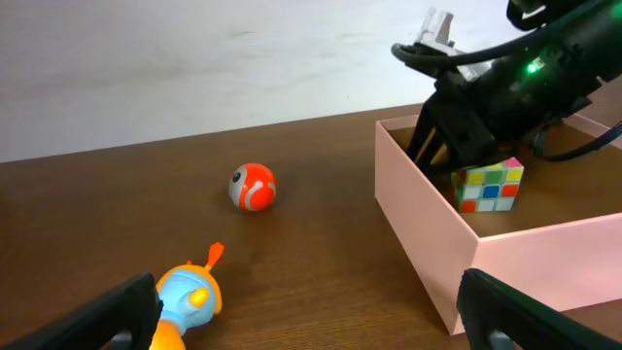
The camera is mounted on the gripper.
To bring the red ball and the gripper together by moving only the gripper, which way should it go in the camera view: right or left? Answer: Left
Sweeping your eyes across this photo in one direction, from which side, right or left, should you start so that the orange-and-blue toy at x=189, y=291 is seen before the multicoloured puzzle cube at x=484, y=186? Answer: Left
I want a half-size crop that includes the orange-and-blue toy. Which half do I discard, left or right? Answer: Right
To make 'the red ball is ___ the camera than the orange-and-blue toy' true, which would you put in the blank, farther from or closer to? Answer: Farther from
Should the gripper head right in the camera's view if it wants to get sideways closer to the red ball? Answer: No
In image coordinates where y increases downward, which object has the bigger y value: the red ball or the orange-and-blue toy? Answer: The orange-and-blue toy
